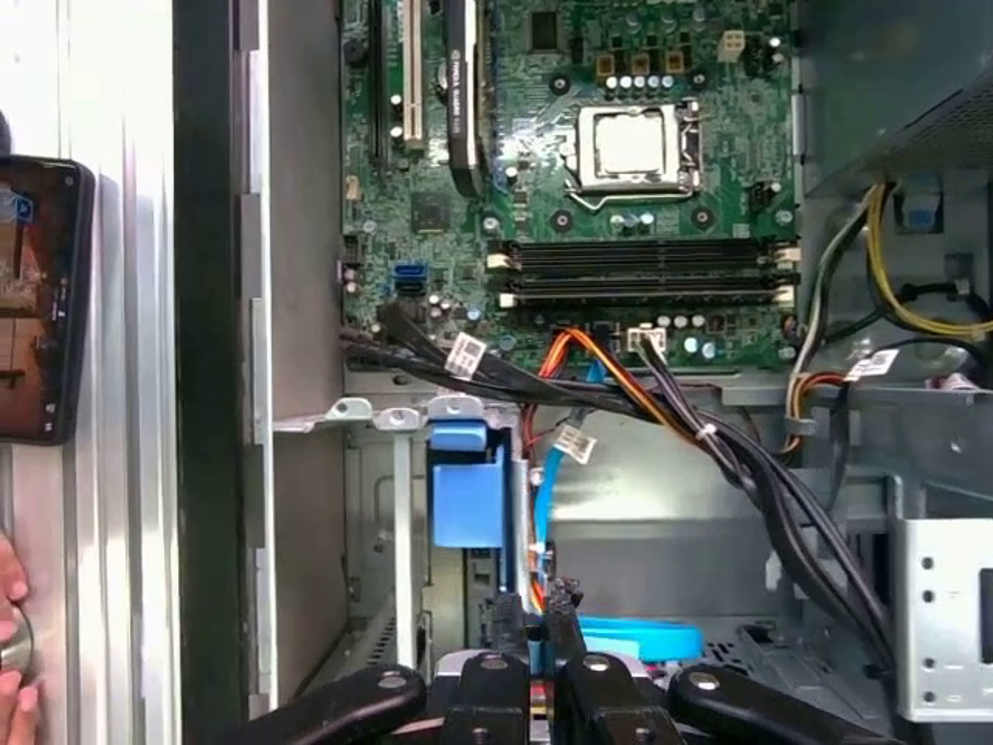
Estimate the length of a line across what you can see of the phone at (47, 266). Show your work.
Physical span ≈ 16.5 cm
Edge pixels: (47, 159), (47, 444)
Span in the image = 444 - 159 = 285 px
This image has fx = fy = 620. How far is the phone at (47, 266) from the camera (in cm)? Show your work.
Depth = focal length * physical span / span in the image = 620 * 16.5 / 285 = 35.9 cm
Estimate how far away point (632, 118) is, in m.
0.327
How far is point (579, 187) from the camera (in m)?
0.330
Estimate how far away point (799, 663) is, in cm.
30.9
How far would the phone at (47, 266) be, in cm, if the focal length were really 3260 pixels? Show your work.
Depth = focal length * physical span / span in the image = 3260 * 16.5 / 285 = 188.7 cm
